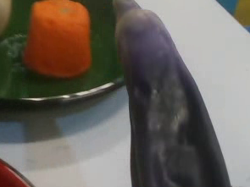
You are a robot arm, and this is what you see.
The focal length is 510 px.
distance camera the eggplant at (179, 174)
1. 16.6 cm
2. 29.9 cm
1
what is distance of the spot at pixel (170, 105) to the camera
1. 193.2 cm
2. 18.2 cm
3. 40.0 cm
4. 87.9 cm
2
I need to know which is nearer the camera, the spot at pixel (166, 114) or the spot at pixel (65, 154).
1. the spot at pixel (65, 154)
2. the spot at pixel (166, 114)
2
Using depth, how far is the eggplant at (179, 174) from the spot at pixel (170, 105)?
1. 5.0 cm
2. 2.7 cm
2
Determine whether the spot at pixel (43, 14) is positioned farther from the camera than the spot at pixel (193, 128).
1. No
2. Yes
2
